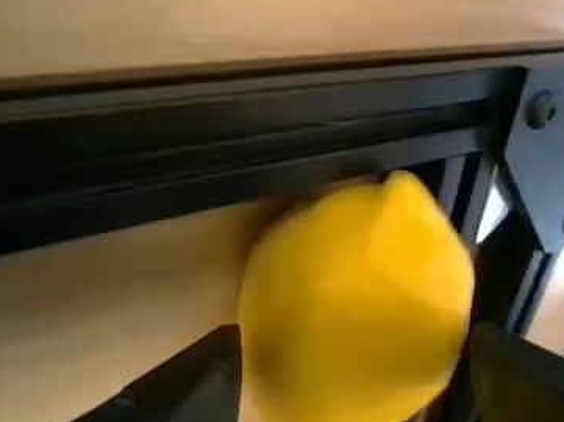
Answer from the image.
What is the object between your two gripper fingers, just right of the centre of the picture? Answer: A yellow lemon
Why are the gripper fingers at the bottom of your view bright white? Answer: They're dark, not white.
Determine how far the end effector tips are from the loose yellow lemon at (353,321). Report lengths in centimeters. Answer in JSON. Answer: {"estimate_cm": 1.1}
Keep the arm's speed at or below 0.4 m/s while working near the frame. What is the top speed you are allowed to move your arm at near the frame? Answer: The arm may move at no more than 0.4 m/s near the frame.
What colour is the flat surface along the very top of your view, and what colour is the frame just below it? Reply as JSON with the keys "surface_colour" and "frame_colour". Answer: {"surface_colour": "tan", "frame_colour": "black"}
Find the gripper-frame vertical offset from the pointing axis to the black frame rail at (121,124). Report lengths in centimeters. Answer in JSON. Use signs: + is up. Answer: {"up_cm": 4.8}
